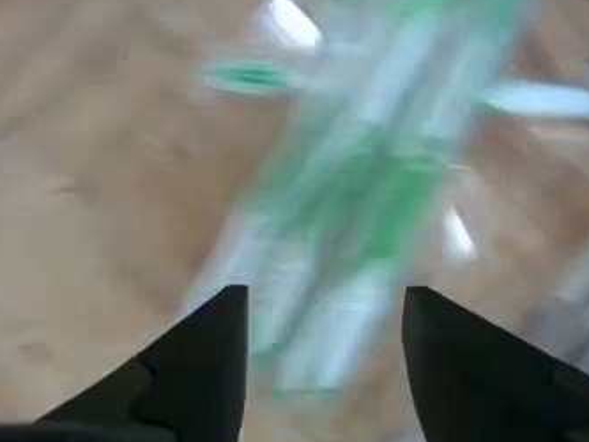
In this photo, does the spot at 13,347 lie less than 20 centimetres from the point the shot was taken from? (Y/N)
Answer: N
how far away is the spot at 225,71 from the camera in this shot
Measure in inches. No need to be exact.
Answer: Somewhere near 10 inches.
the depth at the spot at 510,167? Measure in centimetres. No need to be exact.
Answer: 27 centimetres or so.
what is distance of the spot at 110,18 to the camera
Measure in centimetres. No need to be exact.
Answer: Maybe 25 centimetres.
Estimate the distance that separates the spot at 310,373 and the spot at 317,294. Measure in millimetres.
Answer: About 35 millimetres apart.
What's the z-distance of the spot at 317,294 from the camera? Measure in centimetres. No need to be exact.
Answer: Roughly 23 centimetres from the viewpoint.
